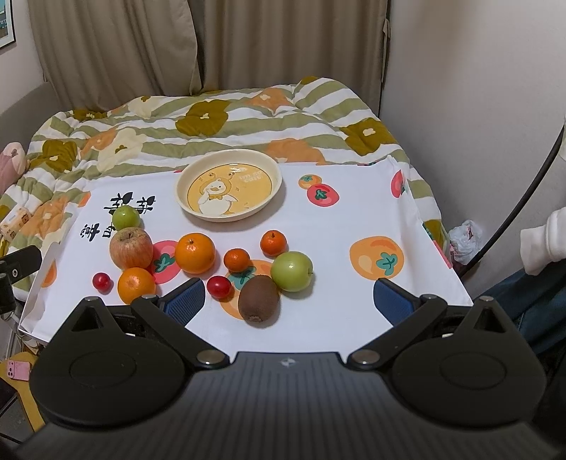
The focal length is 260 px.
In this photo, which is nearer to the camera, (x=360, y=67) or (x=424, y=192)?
(x=424, y=192)

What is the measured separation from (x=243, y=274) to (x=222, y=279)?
4.0 centimetres

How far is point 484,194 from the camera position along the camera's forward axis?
2.286 ft

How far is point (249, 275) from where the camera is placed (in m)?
0.372

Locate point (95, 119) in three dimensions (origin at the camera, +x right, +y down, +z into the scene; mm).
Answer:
(-1132, -585, 1178)

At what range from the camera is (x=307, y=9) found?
1.067m

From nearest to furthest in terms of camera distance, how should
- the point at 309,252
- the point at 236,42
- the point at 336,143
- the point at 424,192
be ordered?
the point at 309,252, the point at 424,192, the point at 336,143, the point at 236,42

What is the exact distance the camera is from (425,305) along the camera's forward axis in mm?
80

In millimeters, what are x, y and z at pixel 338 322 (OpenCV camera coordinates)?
(67, 136, 319)

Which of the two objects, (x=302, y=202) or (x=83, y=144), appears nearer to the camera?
(x=302, y=202)

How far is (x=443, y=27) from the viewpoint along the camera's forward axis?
0.693 metres

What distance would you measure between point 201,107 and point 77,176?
65.0 cm

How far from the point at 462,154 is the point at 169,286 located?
981 mm

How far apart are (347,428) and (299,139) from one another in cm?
94.7

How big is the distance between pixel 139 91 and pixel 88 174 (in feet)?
2.286

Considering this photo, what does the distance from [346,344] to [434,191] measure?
0.951 m

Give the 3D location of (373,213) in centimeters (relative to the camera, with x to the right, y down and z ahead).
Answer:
(15.5, -0.8, 45.5)

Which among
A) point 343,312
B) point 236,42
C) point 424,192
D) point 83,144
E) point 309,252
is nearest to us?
point 343,312

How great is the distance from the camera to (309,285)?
1.180 ft

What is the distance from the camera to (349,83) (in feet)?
4.631

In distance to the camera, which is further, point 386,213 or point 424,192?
point 424,192

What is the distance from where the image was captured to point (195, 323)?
12.45 inches

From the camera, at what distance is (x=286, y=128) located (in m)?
0.958
